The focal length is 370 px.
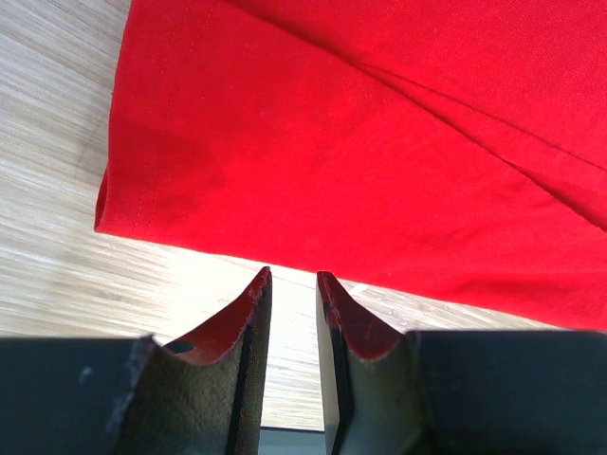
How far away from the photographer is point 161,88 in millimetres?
131

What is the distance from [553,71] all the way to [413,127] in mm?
64

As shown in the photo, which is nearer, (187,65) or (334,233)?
(187,65)

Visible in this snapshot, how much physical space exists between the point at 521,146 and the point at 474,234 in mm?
60

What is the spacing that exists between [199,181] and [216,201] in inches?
0.52

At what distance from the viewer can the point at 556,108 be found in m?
0.173

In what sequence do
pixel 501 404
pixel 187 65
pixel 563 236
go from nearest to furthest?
pixel 501 404
pixel 187 65
pixel 563 236

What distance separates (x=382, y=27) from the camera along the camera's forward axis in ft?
0.440

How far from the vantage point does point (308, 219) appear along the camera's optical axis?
19.2cm

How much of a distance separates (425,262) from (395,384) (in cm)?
20.2

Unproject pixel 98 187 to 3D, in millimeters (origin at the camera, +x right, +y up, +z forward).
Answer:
(-91, 19, 163)

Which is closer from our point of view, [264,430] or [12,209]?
[12,209]

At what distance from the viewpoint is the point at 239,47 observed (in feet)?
0.417

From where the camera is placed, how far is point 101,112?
14.1 cm

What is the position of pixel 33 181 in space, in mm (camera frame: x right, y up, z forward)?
(-114, 20, 155)

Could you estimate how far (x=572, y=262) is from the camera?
26.5cm

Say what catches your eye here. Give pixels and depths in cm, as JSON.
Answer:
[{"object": "red hem", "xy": [154, 175], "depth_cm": 14.5}]

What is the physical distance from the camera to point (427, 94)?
0.156m
